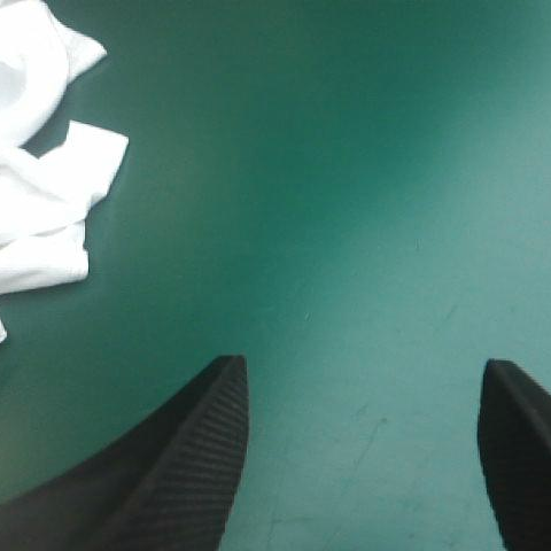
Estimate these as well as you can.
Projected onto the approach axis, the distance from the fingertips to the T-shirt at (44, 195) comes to 10 in.
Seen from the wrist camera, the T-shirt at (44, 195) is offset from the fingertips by 8 in to the left.
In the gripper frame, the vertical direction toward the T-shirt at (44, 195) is down.
